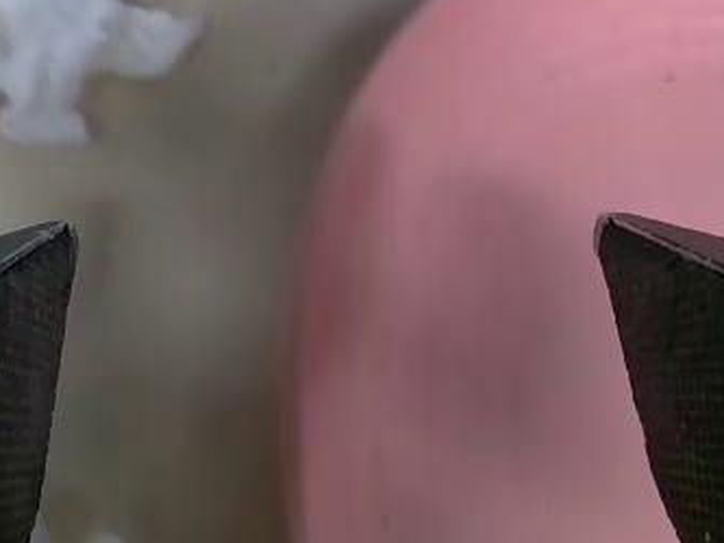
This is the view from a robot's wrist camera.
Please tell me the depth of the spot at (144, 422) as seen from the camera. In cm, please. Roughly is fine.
about 12 cm
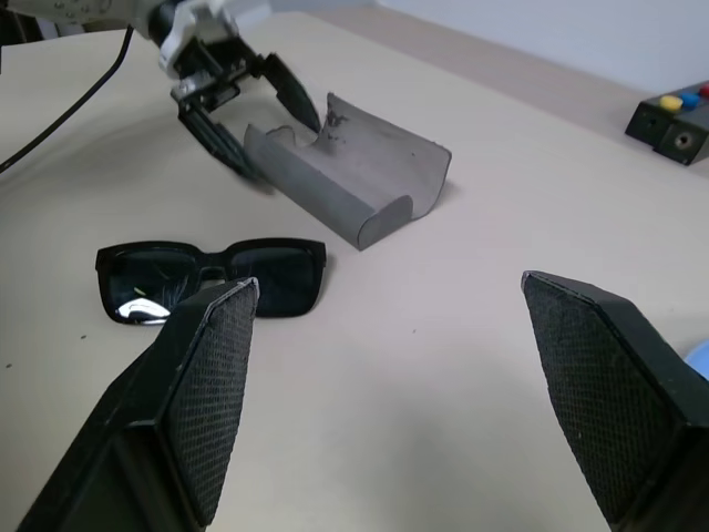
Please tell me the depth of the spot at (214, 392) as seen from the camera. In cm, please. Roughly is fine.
about 7 cm
